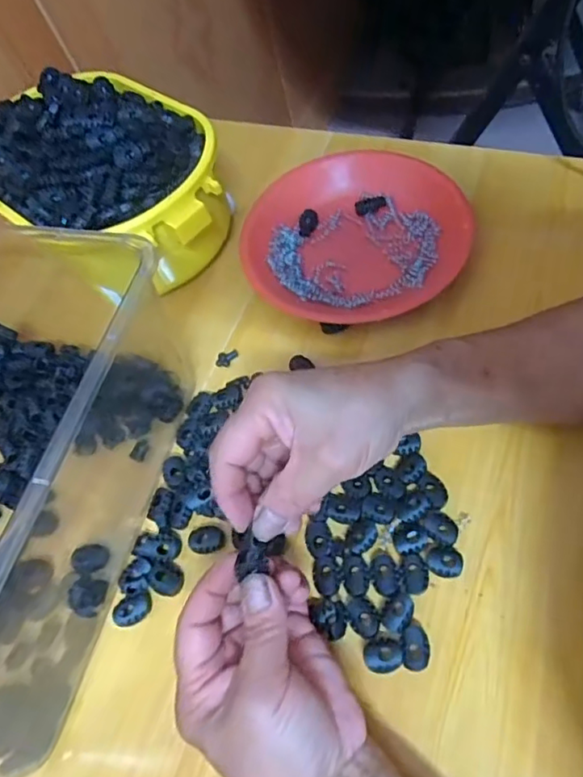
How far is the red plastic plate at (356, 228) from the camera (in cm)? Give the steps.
Endpoints: (240, 237), (474, 237)
Actual size ≈ 20.5 cm
Size in pixels = 474 − 240 = 234 px
Focal length ≈ 550 px
Distance from the camera = focal length × actual size / size in pixels = 550 × 20.5 / 234 = 48.2 cm
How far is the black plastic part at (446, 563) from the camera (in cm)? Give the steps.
Endpoints: (425, 561), (463, 561)
Actual size ≈ 2.3 cm
Size in pixels = 463 − 425 = 38 px
Distance from the camera = focal length × actual size / size in pixels = 550 × 2.3 / 38 = 33.3 cm
